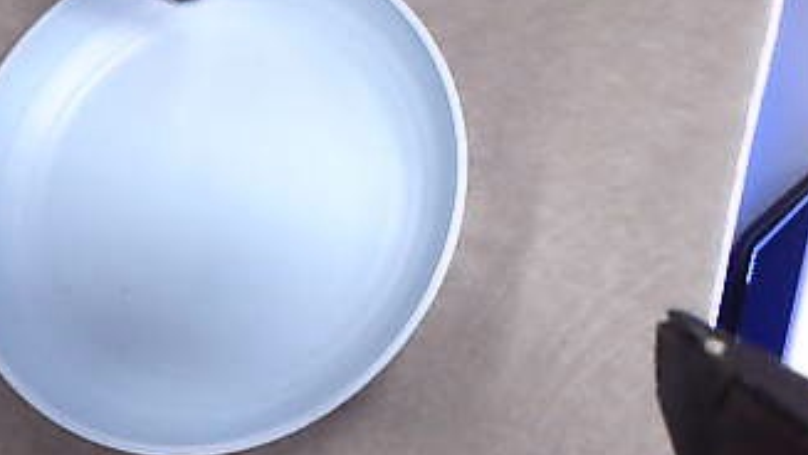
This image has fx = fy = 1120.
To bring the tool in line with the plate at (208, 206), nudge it left.
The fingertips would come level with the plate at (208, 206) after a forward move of 28.0 cm.
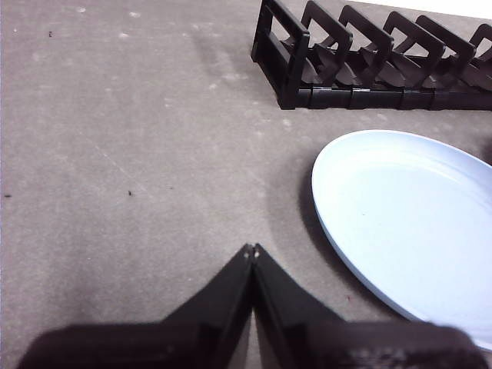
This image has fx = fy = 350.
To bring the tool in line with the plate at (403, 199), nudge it right.
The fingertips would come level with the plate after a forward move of 15.3 cm.
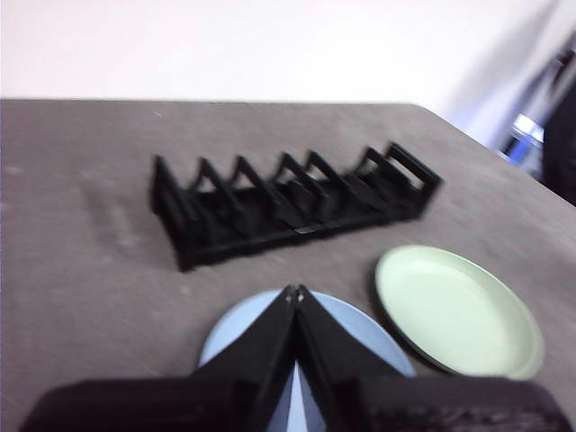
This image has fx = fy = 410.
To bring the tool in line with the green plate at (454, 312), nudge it right.
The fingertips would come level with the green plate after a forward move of 31.8 cm.
